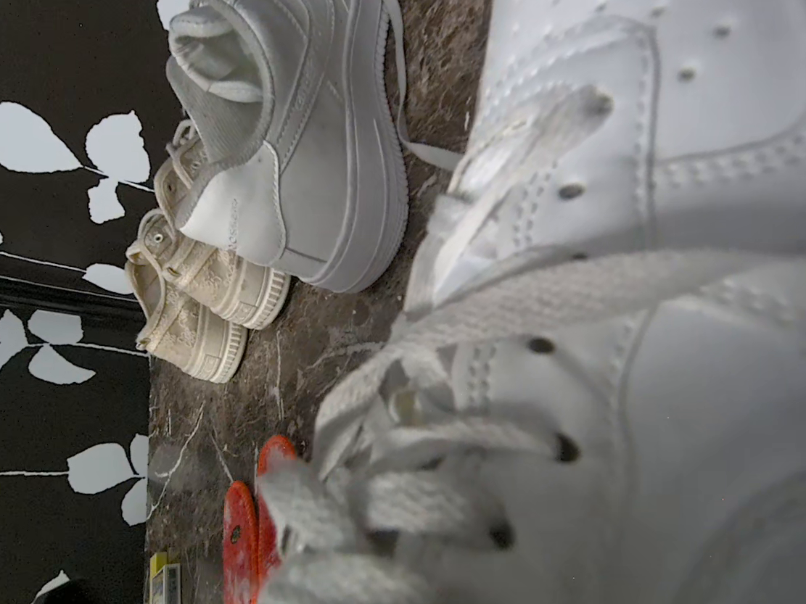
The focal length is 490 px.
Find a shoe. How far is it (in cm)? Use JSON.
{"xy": [273, 69], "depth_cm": 23.2}
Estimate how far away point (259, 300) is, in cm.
37.7
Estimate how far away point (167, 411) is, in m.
0.695
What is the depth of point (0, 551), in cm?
66.7
